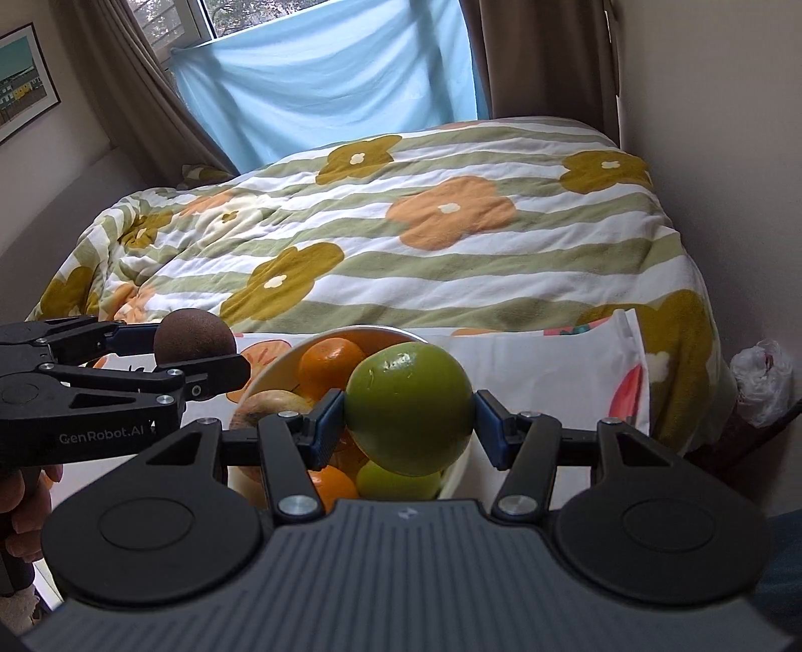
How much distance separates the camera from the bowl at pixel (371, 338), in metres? 0.319 m.
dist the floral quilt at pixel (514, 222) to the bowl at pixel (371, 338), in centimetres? That's roughly 52.9 cm.
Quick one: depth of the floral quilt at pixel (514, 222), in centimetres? It's roughly 73.7 cm from the lens.
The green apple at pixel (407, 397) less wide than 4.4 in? Yes
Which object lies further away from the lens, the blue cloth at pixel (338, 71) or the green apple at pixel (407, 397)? The blue cloth, by depth.
